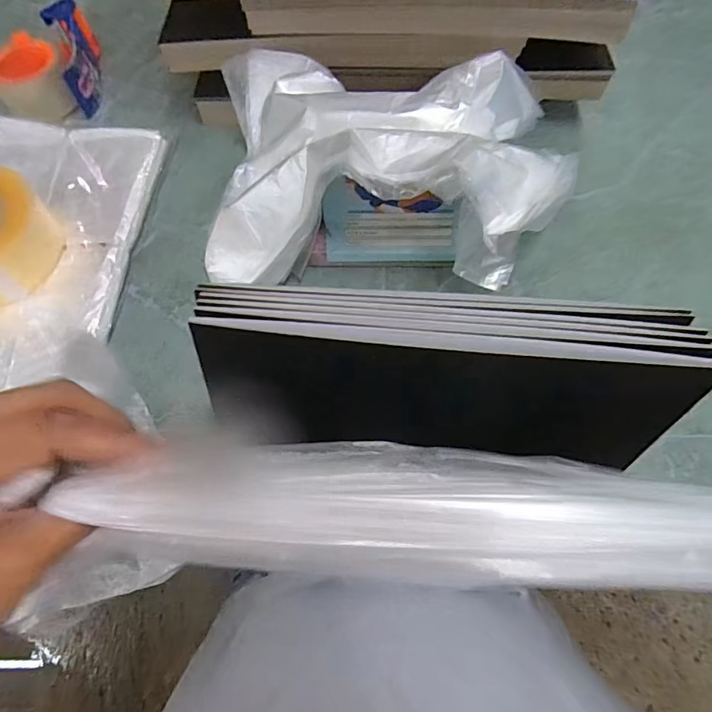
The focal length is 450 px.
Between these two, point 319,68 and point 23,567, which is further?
point 319,68

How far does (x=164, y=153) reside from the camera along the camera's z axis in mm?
518

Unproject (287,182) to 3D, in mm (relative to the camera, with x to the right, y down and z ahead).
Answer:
(-58, -147, 383)

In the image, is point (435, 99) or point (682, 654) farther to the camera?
point (682, 654)

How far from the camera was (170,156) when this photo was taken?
1.723 ft

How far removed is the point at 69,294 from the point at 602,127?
633mm

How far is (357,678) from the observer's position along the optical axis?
0.307 meters

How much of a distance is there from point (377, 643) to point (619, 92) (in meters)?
0.682

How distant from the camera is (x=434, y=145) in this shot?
14.48 inches

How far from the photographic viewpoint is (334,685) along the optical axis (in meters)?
0.294

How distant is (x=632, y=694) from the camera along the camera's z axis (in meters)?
1.018

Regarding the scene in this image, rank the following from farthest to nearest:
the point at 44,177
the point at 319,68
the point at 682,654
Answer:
the point at 682,654, the point at 44,177, the point at 319,68

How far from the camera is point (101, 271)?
0.448 metres

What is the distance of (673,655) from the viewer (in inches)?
41.05

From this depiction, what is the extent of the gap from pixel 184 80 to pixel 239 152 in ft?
0.385

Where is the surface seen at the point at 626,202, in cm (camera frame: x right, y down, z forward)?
(30.2, -17.2, 50.6)

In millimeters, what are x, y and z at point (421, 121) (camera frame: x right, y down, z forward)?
(56, -203, 391)

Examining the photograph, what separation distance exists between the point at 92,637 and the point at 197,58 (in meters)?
1.209

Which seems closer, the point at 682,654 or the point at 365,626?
the point at 365,626

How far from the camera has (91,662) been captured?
103.5cm

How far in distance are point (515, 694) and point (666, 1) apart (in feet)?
2.961

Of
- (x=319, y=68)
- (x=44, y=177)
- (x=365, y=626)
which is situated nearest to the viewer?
(x=365, y=626)

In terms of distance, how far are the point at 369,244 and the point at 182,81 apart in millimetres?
332
